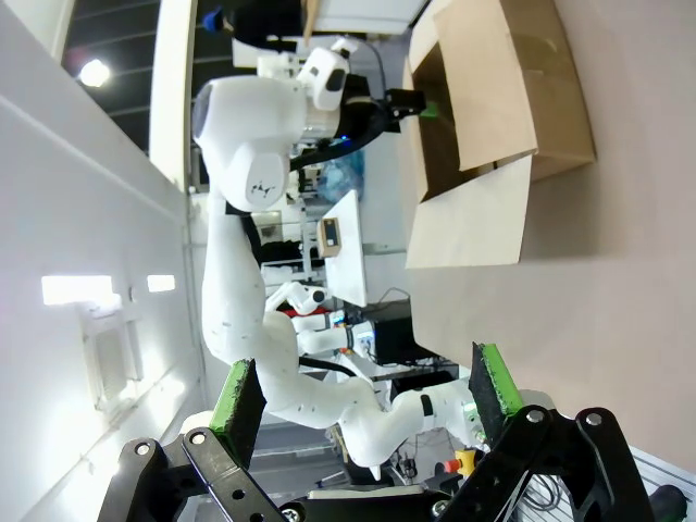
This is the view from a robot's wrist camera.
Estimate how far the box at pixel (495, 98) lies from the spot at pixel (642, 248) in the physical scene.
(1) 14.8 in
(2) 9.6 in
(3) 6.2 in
2
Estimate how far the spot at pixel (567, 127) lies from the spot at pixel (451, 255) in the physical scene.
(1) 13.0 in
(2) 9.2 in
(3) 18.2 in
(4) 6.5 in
2
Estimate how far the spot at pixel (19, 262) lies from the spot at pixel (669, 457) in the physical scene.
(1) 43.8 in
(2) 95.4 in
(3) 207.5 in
2
